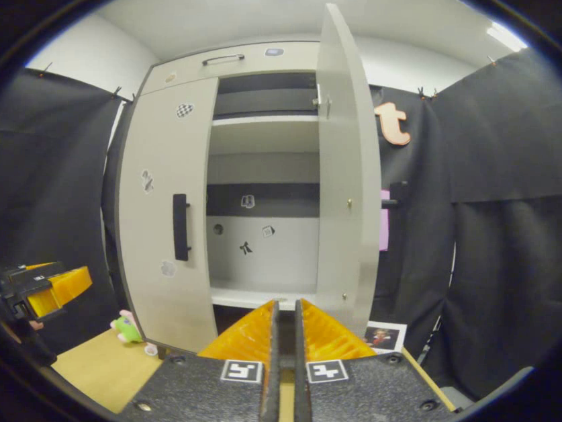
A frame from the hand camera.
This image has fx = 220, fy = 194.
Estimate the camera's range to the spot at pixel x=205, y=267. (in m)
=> 0.419
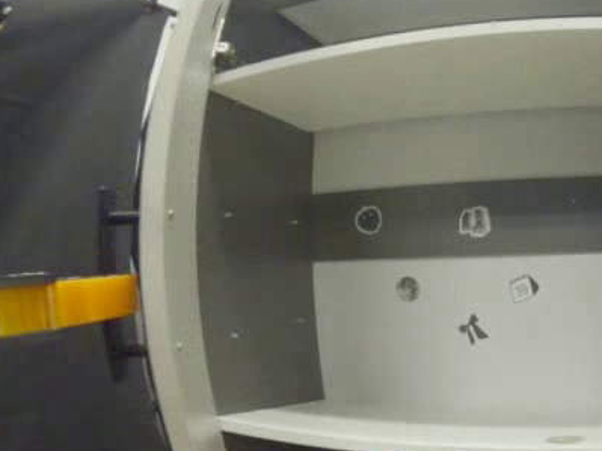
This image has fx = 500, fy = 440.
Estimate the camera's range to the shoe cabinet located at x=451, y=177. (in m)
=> 0.700
